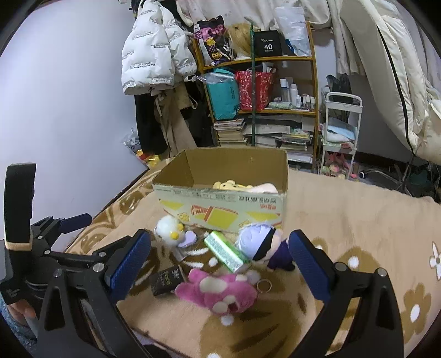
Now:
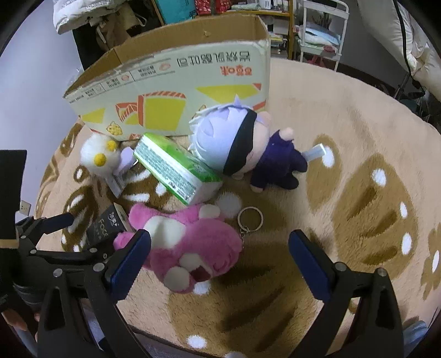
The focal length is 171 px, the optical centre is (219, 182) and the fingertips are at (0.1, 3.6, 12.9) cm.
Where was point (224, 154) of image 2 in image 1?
[255, 250]
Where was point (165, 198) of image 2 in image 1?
[215, 268]
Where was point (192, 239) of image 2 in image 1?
[231, 289]
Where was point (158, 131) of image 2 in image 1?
[214, 226]
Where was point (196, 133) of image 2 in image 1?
[241, 235]
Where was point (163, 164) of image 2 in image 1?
[223, 250]
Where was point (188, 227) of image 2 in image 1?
[229, 283]
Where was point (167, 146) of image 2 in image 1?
[226, 241]
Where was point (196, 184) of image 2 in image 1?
[240, 263]
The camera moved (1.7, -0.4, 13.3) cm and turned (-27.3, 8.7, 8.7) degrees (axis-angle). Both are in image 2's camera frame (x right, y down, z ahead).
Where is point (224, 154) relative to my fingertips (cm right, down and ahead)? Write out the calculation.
Match in image 1: (255, 250)
Lens distortion: small
Without the rotation = (255, 250) rotated by (27.3, -8.7, -8.7) degrees = (230, 161)
Parallax in y = 161 - 154 = 7 px, too small to triangulate
Depth by eye ≈ 14.2 cm
Right of the camera = (x - centre x) · depth / focal length = (224 - 219) · 14.2 / 171 = 0.4 cm
Down from the camera = (y - centre y) · depth / focal length = (154 - 182) · 14.2 / 171 = -2.3 cm
From the fingertips = (right, down, depth) - fingertips = (0.4, -2.3, 14.2) - (0.1, 3.6, 12.9) = (0.3, -5.9, 1.3) cm
Is that point where the fingertips would close? no
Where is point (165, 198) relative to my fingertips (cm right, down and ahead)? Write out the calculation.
Match in image 1: (215, 268)
Lens distortion: too large to triangulate
Depth by eye ≈ 17.8 cm
Right of the camera ≈ -5.9 cm
Down from the camera ≈ 1.8 cm
From the fingertips = (right, down, depth) - fingertips = (-5.9, 1.8, 17.8) - (0.1, 3.6, 12.9) = (-6.0, -1.8, 4.9) cm
Is that point where the fingertips would close? no
